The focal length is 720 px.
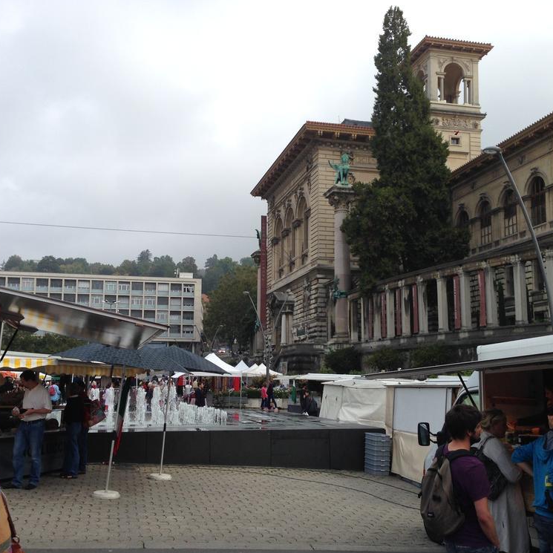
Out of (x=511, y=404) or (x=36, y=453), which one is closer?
(x=511, y=404)

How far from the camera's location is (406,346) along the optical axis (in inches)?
1815

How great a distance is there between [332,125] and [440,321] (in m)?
24.1

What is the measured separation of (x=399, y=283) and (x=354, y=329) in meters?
9.07

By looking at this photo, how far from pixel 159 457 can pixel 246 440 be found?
1983 millimetres

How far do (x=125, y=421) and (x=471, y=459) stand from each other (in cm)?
2040

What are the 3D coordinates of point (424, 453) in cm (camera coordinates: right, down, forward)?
(303, 364, 1473)

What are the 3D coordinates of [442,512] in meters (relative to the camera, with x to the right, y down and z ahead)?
(1.10, 1.56, 4.76)

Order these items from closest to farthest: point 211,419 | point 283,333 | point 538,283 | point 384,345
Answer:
point 211,419 → point 538,283 → point 384,345 → point 283,333

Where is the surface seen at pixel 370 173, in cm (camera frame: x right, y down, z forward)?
(821, -906, 6308)

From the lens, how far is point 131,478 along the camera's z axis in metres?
13.4

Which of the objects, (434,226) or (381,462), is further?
(434,226)

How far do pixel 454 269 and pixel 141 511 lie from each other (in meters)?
34.6

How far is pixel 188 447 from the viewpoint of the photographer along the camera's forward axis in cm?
1573

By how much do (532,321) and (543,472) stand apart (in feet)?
108

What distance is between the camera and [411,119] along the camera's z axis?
5000cm

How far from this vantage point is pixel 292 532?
9352mm

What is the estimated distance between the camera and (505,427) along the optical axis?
7.24 m

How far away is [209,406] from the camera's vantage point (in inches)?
1424

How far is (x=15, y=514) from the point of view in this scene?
967cm

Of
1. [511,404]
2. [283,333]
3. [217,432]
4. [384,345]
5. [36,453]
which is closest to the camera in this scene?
[511,404]

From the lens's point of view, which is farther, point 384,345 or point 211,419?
point 384,345

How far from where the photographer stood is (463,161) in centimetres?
6280
